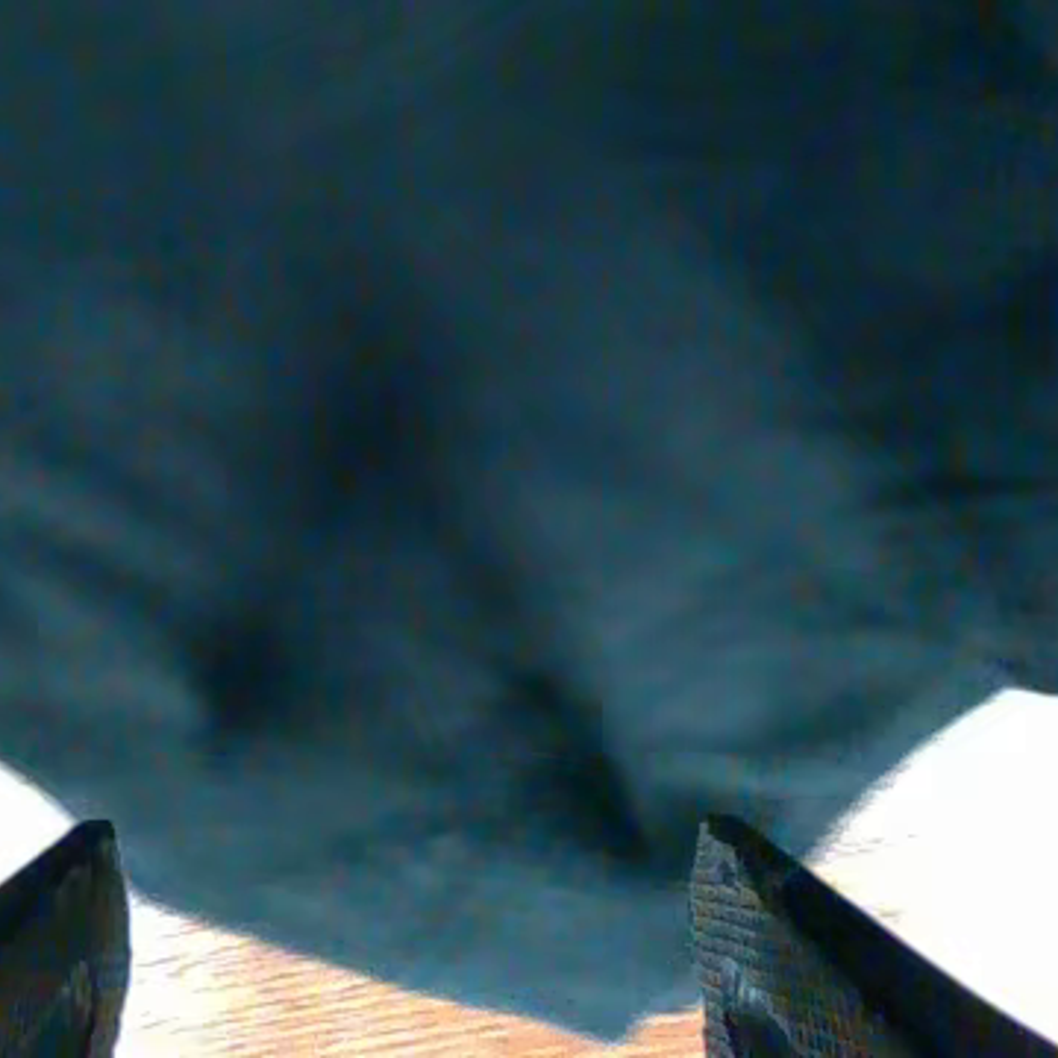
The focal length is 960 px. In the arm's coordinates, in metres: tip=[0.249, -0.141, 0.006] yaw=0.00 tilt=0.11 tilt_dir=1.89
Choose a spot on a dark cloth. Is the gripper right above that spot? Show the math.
Dark cloth: pixel (451, 421)
Going straight down, the gripper lands at: (414, 772)
Error right in the picture ≈ 0.004 m
Error up in the picture ≈ 0.041 m
Picture right, in the arm's axes = (cos(yaw), sin(yaw)) = (cos(0.00), sin(0.00)) = (1.000, 0.000)
Picture up, in the arm's axes = (-sin(yaw), cos(yaw)) = (0.000, 1.000)
Move = error right * picture right + error up * picture up = 0.004 * (1.000, 0.000) + 0.041 * (0.000, 1.000) = (0.004, 0.041) m
Target = tip + move = (0.249, -0.141) + (0.004, 0.041) = (0.253, -0.100) m
Distance to move = sqrt(0.004^2 + 0.041^2) = 0.041 m
Lined up (within 0.02 m)? 0.041 >= 0.02, so no
